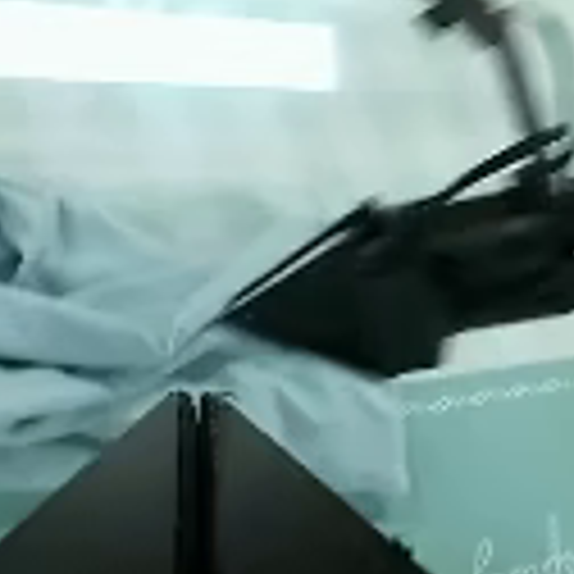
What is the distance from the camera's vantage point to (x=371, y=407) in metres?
0.704

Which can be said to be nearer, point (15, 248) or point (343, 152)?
point (15, 248)

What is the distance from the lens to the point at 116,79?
71.0 centimetres

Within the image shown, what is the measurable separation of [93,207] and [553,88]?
468 millimetres

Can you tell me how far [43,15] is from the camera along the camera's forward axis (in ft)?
2.306

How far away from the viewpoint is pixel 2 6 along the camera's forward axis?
2.259 ft

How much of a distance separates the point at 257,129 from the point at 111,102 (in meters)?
0.108

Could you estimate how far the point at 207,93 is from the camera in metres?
0.746

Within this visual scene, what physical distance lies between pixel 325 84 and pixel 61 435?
0.353 meters

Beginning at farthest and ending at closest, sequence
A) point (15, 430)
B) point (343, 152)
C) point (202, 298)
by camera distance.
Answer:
1. point (343, 152)
2. point (202, 298)
3. point (15, 430)

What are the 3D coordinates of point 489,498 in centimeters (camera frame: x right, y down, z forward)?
(13.1, 13.7, 72.3)

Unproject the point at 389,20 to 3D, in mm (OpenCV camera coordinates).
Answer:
(82, -214, 879)

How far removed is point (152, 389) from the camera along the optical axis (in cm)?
62.6

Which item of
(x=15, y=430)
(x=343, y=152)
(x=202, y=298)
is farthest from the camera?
(x=343, y=152)

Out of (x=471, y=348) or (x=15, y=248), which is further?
(x=471, y=348)

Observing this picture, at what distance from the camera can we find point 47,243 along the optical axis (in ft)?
2.071

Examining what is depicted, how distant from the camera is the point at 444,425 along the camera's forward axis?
73.0 cm

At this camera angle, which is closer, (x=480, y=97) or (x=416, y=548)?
(x=416, y=548)

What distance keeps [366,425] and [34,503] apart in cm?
22.6

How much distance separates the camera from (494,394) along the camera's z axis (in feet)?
2.506

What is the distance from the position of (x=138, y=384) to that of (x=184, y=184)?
14.7 cm

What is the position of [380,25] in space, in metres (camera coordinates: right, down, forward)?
(0.074, -0.208, 0.872)

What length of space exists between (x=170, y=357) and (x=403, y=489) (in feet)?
0.557
